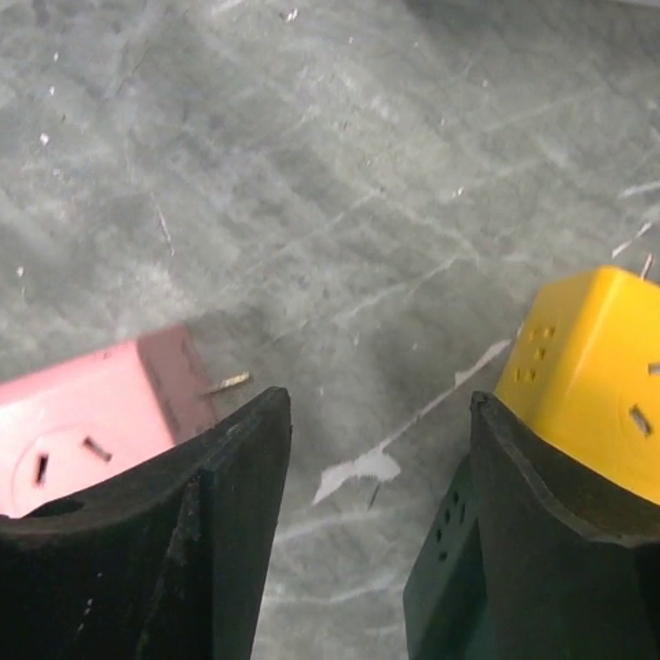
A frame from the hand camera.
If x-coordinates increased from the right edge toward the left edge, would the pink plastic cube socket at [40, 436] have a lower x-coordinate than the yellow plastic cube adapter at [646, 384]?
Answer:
No
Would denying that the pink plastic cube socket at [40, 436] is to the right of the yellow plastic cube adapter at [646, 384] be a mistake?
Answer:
No
